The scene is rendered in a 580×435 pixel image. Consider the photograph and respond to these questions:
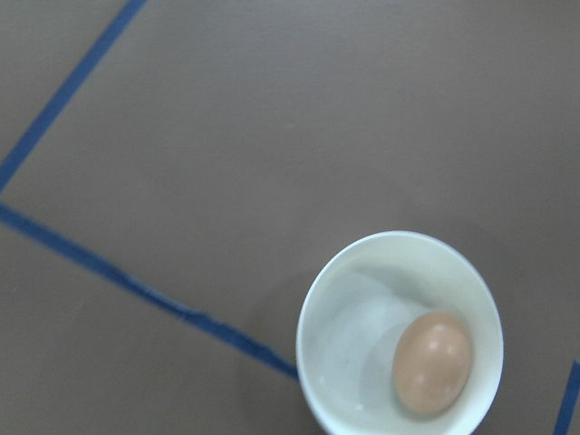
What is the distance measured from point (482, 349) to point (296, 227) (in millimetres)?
130

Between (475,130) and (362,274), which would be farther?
(475,130)

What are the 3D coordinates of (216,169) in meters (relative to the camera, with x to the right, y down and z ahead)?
(-0.047, -0.033, 0.269)

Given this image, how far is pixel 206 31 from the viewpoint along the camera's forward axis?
0.958 ft

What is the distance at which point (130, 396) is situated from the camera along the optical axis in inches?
9.51

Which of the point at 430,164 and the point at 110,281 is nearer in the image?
the point at 110,281

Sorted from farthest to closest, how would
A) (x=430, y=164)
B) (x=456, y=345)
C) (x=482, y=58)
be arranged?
(x=482, y=58) → (x=430, y=164) → (x=456, y=345)

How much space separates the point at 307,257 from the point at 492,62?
21.5cm

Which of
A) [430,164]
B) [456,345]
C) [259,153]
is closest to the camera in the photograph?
[456,345]

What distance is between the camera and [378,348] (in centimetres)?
26.5

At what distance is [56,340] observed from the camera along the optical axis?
0.241 metres

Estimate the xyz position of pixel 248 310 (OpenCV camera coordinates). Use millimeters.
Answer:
(-26, 55, 259)

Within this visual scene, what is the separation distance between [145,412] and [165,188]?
0.132 meters

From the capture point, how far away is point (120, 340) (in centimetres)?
24.6

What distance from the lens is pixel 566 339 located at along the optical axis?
28.7cm

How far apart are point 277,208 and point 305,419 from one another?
130mm

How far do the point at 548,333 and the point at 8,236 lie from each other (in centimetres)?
35.0

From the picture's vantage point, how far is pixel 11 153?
258 mm

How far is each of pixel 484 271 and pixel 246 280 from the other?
16.1 centimetres

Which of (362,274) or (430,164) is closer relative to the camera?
(362,274)

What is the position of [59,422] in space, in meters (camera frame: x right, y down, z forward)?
(-0.129, 0.113, 0.233)

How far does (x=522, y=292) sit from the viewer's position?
28.8cm

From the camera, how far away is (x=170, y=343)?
0.820 feet
